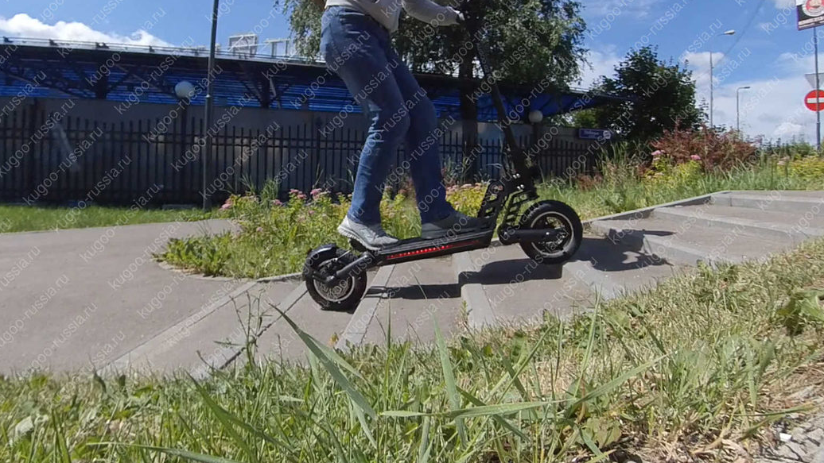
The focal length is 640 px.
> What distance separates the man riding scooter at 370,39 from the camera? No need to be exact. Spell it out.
two hundred sixty-seven centimetres
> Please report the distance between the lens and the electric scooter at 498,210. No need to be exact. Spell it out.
two hundred ninety-six centimetres
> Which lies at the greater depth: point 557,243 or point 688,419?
point 557,243
